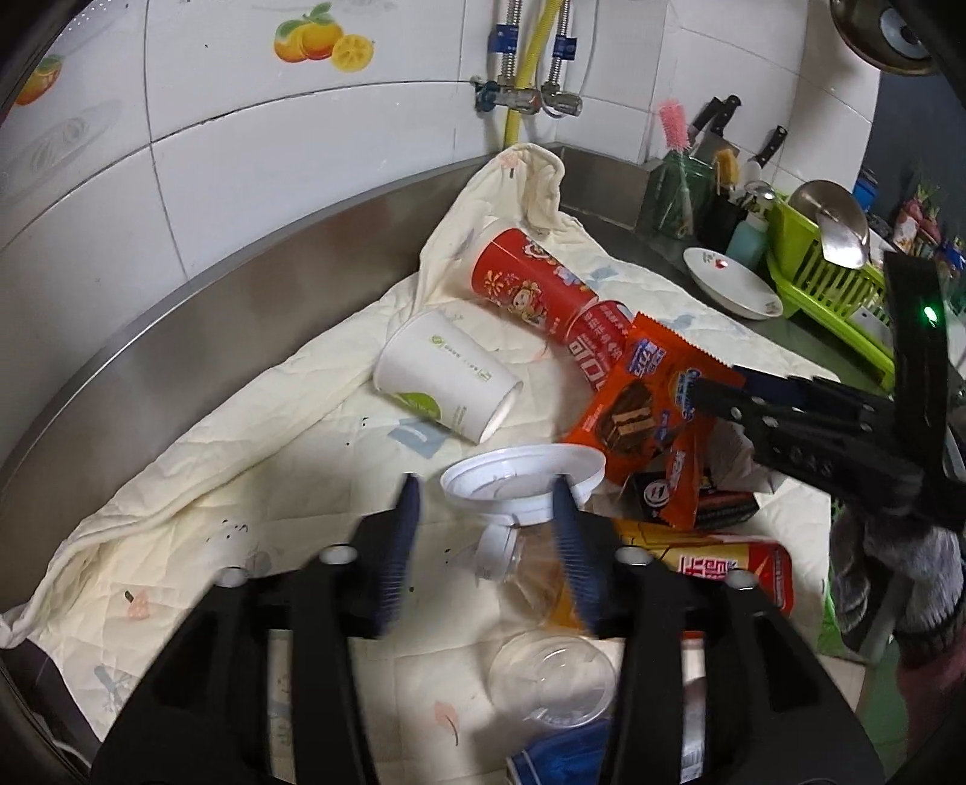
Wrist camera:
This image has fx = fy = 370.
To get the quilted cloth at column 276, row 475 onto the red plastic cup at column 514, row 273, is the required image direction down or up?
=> up
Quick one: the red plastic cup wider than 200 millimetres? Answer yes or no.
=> no
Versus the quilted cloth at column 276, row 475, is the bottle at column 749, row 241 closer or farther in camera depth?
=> farther
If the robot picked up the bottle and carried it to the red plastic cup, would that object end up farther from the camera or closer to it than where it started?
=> closer
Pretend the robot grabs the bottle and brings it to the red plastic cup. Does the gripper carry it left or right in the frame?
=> left
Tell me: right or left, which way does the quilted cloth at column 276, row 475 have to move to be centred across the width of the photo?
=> right
